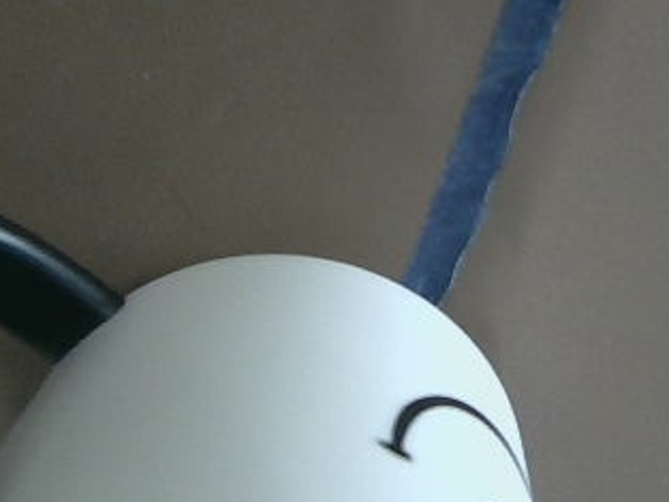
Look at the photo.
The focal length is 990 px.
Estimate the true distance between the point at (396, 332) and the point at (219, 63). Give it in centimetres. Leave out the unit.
5.3

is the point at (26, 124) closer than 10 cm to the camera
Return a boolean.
False

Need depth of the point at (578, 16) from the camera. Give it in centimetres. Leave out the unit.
15.9

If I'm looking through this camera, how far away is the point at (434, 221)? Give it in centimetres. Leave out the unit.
17.6

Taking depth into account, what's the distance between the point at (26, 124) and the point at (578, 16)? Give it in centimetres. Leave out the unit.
9.3

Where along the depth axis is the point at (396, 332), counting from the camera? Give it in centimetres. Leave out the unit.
15.7

